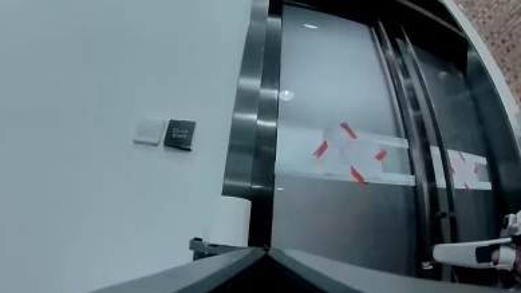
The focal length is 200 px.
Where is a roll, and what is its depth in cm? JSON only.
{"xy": [228, 220], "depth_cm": 44.9}
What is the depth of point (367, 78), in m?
1.048
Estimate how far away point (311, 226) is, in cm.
73.6
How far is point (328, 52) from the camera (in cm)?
107.0
